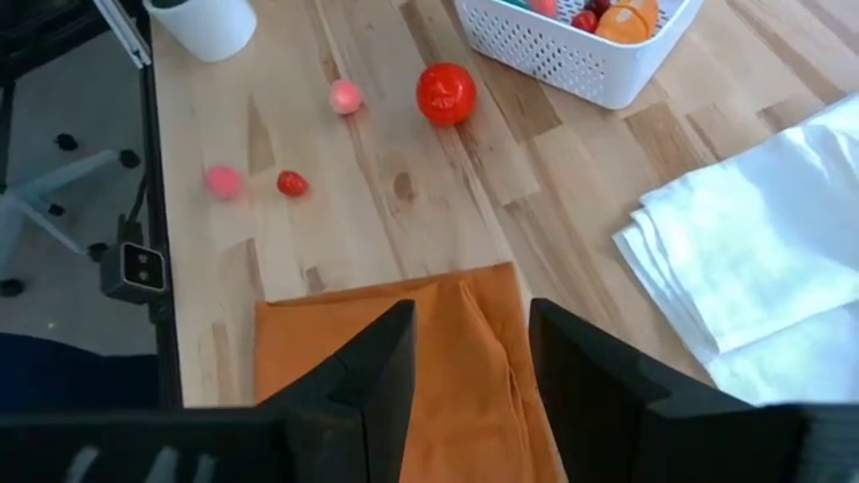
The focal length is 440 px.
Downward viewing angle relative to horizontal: 64°
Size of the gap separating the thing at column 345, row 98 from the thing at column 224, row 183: 12 cm
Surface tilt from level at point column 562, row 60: 85°
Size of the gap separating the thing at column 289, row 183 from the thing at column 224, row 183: 6 cm
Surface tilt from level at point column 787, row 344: 1°
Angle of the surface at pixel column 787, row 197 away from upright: 63°
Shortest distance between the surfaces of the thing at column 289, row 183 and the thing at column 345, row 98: 7 cm
